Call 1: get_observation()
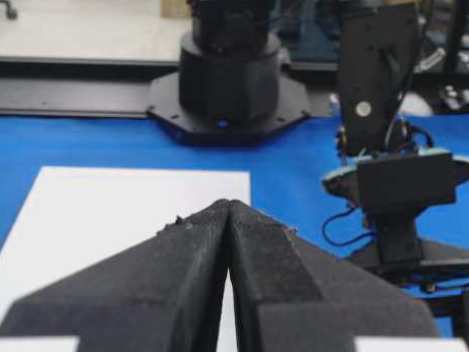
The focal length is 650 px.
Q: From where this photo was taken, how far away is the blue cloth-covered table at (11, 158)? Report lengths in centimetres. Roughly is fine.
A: About 71 cm.
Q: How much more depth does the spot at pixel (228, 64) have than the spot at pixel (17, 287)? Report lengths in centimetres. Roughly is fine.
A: About 20 cm.
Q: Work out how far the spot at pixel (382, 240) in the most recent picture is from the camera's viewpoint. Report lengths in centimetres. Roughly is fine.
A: About 41 cm.
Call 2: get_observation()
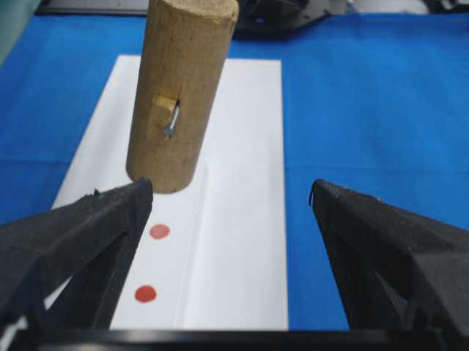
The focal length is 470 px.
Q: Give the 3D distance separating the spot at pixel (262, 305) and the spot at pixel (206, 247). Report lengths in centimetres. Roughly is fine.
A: About 7 cm.
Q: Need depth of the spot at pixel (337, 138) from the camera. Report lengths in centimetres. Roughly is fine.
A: About 52 cm.
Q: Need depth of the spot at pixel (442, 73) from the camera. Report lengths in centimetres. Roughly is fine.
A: About 62 cm.
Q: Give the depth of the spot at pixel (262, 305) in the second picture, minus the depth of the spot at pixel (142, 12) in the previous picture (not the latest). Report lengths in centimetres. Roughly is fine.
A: -348 cm.
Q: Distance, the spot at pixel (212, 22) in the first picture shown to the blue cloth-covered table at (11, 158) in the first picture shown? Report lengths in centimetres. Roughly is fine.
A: About 27 cm.
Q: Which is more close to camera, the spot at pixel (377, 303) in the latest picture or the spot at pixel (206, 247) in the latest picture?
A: The spot at pixel (377, 303) in the latest picture.
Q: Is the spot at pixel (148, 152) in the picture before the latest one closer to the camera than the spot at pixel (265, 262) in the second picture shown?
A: No.
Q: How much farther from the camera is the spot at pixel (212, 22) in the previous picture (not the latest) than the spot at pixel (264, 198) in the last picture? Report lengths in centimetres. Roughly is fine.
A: 26 cm.
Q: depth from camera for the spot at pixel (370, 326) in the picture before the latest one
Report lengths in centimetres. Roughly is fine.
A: About 8 cm.
